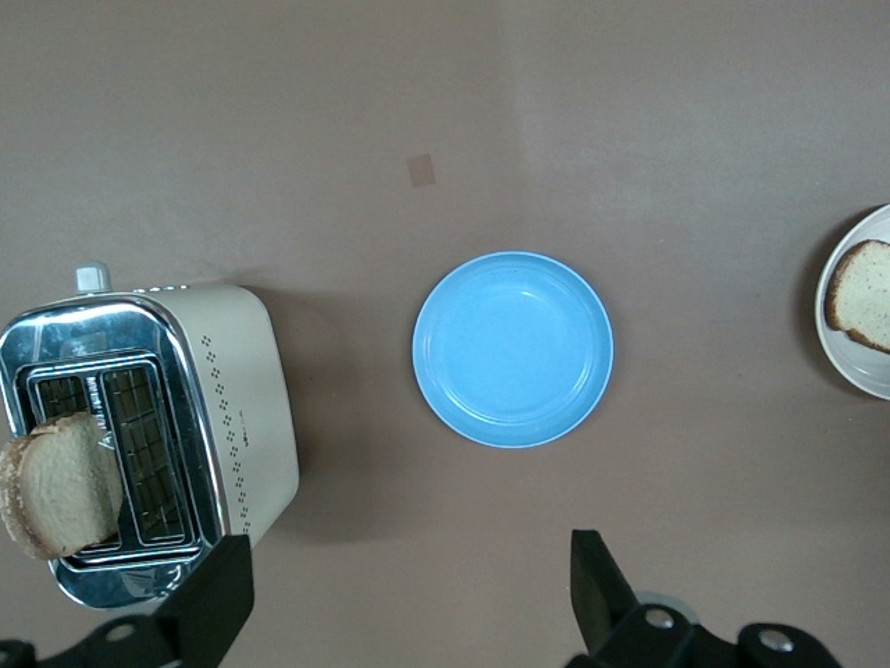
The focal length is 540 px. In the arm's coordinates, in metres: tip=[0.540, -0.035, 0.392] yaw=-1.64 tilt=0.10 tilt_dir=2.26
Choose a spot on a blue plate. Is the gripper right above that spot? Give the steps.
Blue plate: at (515, 348)
Spot straight below the gripper: (468, 339)
Error right in the picture ≈ 0.048 m
Error up in the picture ≈ -0.010 m
Picture right, in the arm's axes = (cos(yaw), sin(yaw)) = (cos(-1.64), sin(-1.64)) = (-0.069, -0.998)
Picture up, in the arm's axes = (-sin(yaw), cos(yaw)) = (0.998, -0.069)
Move = error right * picture right + error up * picture up = 0.048 * (-0.069, -0.998) + (-0.010) * (0.998, -0.069) = (-0.013, -0.047) m
Goal = tip + move = (0.540, -0.035) + (-0.013, -0.047) = (0.527, -0.082) m
Length of the move = sqrt((-0.013)^2 + (-0.047)^2) = 0.049 m
Lined up (within 0.02 m)? 0.049 >= 0.02, so no
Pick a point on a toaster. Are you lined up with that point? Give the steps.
Toaster: at (174, 365)
Spot straight below the gripper: (468, 339)
Error right in the picture ≈ -0.209 m
Error up in the picture ≈ 0.010 m, after correcting for the viewing angle (in raw pixels, the point is below the landing spot)
Picture right, in the arm's axes = (cos(yaw), sin(yaw)) = (cos(-1.64), sin(-1.64)) = (-0.069, -0.998)
Picture up, in the arm's axes = (-sin(yaw), cos(yaw)) = (0.998, -0.069)
Move = error right * picture right + error up * picture up = -0.209 * (-0.069, -0.998) + 0.010 * (0.998, -0.069) = (0.024, 0.208) m
Goal = tip + move = (0.540, -0.035) + (0.024, 0.208) = (0.564, 0.173) m
Length of the move = sqrt(0.024^2 + 0.208^2) = 0.209 m
Lined up (within 0.02 m)? 0.209 >= 0.02, so no
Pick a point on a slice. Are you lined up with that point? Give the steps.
Slice: at (60, 479)
Spot straight below the gripper: (468, 339)
Error right in the picture ≈ -0.291 m
Error up in the picture ≈ -0.070 m
Picture right, in the arm's axes = (cos(yaw), sin(yaw)) = (cos(-1.64), sin(-1.64)) = (-0.069, -0.998)
Picture up, in the arm's axes = (-sin(yaw), cos(yaw)) = (0.998, -0.069)
Move = error right * picture right + error up * picture up = -0.291 * (-0.069, -0.998) + (-0.070) * (0.998, -0.069) = (-0.050, 0.295) m
Goal = tip + move = (0.540, -0.035) + (-0.050, 0.295) = (0.490, 0.260) m
Length of the move = sqrt((-0.050)^2 + 0.295^2) = 0.299 m
Lined up (within 0.02 m)? 0.299 >= 0.02, so no
